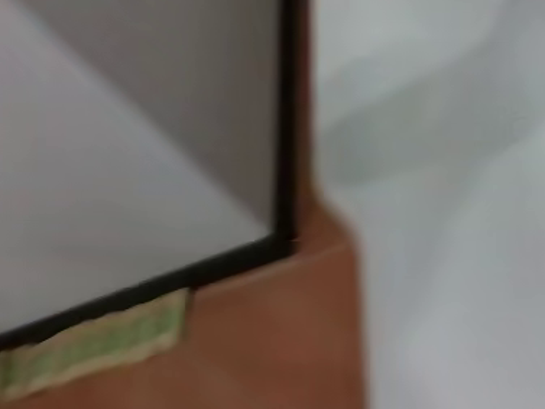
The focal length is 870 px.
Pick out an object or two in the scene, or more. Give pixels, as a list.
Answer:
- brown floor [224,405]

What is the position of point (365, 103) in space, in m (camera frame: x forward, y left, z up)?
(0.453, -0.048, 0.053)

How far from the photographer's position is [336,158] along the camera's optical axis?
1.451ft

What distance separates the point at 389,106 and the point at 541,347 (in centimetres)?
16.2

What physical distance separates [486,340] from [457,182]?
8.1cm

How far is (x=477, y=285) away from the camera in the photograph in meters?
0.355

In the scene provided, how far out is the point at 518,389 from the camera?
0.321m

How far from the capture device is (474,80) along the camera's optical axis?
0.419 metres

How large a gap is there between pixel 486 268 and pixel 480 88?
0.331 ft

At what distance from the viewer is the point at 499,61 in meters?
0.417

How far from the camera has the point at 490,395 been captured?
32.6 cm

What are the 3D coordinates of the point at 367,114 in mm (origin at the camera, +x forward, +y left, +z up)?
(447, -49, 46)

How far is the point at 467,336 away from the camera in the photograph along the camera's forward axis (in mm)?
345

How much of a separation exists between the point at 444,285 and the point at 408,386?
1.78 inches

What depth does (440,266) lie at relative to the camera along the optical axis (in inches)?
14.58
